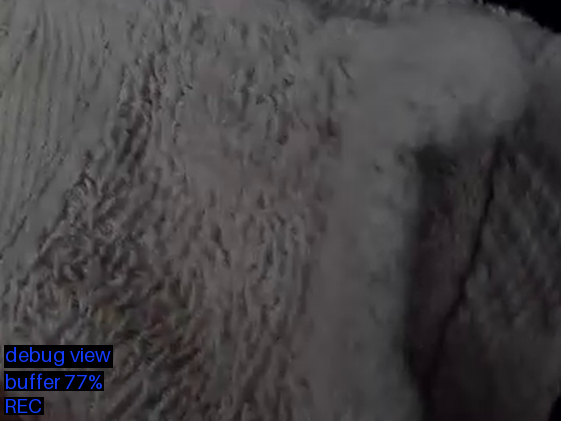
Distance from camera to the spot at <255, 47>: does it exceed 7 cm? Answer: Yes.
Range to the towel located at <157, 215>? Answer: Approximately 12.9 cm.
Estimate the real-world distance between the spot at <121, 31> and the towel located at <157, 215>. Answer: That's roughly 2.8 cm.
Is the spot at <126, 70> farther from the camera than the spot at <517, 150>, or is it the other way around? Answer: It would be the spot at <126, 70>.
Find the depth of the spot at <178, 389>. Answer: The camera is 12.5 cm from the spot at <178, 389>.
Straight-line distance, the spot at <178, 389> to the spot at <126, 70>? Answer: Looks like 4.5 cm.
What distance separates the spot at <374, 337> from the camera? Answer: Somewhere near 11.5 cm.
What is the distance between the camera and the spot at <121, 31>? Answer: It's roughly 13.4 cm from the lens.
